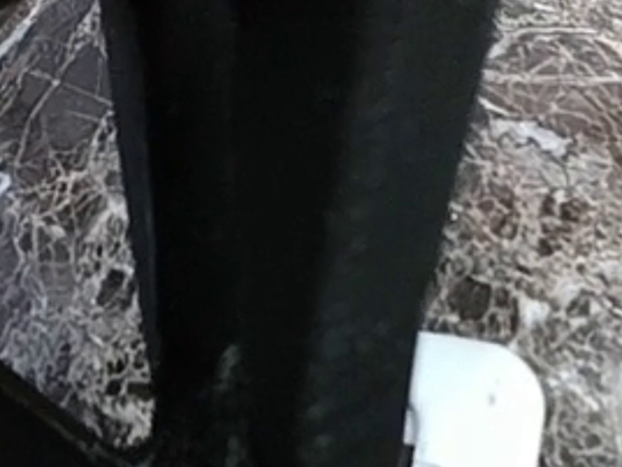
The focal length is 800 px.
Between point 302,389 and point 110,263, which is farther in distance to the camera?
point 110,263

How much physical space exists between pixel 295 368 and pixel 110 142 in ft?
0.438

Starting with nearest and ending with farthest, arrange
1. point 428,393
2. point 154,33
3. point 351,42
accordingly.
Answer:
1. point 351,42
2. point 154,33
3. point 428,393

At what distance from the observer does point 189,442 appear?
73 mm

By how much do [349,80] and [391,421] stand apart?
0.077 feet

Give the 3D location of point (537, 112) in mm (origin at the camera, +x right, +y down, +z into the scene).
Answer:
(46, -25, 157)

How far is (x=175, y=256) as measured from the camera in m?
0.072

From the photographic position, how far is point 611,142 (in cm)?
15.2

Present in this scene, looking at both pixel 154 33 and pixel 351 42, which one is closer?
pixel 351 42

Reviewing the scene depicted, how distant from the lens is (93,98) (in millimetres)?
176

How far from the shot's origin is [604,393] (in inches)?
5.14

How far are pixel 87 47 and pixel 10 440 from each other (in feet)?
0.458

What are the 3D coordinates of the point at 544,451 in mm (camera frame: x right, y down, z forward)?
(40, 37, 128)

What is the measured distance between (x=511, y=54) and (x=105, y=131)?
0.089 metres

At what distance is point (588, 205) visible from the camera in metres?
0.147

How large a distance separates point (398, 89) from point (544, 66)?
0.445ft

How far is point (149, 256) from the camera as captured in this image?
0.073m

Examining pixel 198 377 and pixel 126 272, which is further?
pixel 126 272

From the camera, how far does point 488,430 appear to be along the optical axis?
0.113 meters

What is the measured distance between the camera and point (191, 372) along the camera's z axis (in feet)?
0.243

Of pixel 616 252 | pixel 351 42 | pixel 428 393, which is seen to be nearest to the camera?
pixel 351 42

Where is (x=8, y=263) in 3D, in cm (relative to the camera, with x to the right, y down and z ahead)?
(-6.4, 0.5, 16.0)

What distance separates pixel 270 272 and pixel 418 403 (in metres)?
0.076
